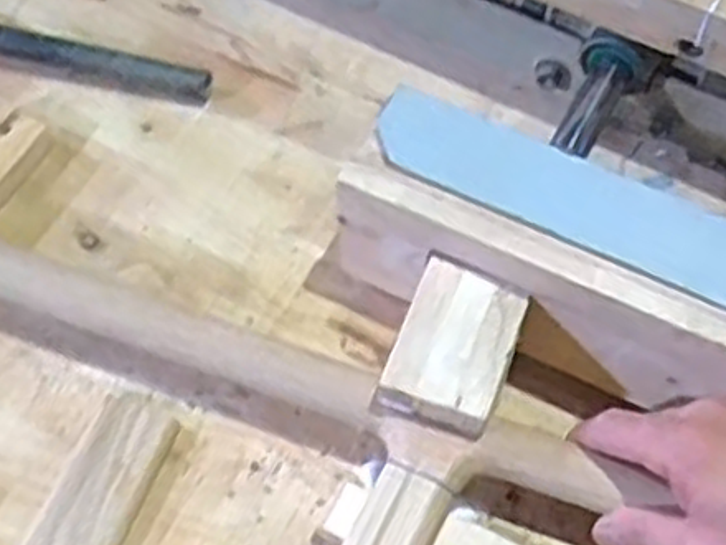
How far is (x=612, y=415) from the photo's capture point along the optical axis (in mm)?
517

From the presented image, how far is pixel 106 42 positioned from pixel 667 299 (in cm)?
45.1

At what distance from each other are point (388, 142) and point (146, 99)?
0.729 ft

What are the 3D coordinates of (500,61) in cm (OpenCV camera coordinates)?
(9.8, -15.0, 73.3)

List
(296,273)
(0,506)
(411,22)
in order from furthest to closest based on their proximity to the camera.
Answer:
(411,22), (296,273), (0,506)

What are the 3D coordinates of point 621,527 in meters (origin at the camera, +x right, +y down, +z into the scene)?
(0.128, 0.127, 0.510)

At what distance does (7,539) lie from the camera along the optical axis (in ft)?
1.899

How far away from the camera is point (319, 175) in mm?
690

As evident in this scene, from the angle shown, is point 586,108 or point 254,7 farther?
point 254,7

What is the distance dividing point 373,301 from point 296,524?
0.143m

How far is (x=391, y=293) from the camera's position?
2.076 ft

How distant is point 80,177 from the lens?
2.266 ft

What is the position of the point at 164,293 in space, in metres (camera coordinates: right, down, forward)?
(-0.120, 0.012, 0.651)

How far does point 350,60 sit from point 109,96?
0.167 meters

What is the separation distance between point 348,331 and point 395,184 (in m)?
0.115

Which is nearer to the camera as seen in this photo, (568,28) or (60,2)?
(568,28)

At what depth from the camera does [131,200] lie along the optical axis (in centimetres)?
67.8

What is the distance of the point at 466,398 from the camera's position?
52.4 cm

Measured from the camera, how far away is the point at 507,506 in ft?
1.888

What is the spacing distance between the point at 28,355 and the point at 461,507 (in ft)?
0.871

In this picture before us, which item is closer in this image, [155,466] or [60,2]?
[155,466]

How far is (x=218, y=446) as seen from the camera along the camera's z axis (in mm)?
600

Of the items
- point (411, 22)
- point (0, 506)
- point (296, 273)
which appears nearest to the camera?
point (0, 506)
